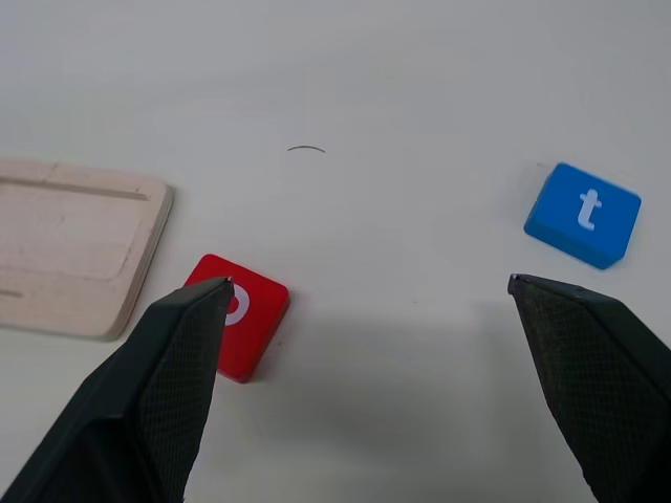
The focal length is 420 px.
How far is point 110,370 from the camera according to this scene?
2.43 inches

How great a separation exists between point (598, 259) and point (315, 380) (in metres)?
0.102

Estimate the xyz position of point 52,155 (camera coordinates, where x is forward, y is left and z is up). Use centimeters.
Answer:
(15.5, 10.5, 3.6)

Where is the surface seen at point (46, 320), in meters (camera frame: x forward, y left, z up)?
(0.124, 0.086, -0.021)

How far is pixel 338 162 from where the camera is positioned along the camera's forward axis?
157mm

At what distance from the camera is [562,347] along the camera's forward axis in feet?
0.267

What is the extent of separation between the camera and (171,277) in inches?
5.31

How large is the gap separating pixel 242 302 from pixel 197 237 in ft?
0.110

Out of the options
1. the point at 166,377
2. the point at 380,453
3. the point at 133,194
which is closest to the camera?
the point at 166,377

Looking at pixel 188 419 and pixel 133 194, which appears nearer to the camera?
pixel 188 419

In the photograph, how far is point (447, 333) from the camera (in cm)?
12.5

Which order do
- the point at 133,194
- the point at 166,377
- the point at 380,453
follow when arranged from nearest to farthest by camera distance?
the point at 166,377, the point at 380,453, the point at 133,194

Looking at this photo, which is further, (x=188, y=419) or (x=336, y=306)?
(x=336, y=306)

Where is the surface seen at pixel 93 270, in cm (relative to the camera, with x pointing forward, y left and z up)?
(13.4, 7.7, -0.7)

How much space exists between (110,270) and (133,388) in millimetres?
88

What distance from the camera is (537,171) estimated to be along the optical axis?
16.0cm

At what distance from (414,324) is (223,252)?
0.066 m

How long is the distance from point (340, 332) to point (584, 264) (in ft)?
0.291

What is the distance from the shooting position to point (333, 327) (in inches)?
5.01

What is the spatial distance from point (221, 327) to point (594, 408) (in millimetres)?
75

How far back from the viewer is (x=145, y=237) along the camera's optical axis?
0.137 meters

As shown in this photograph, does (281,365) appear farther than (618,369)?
Yes

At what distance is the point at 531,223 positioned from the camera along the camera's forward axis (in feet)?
0.464
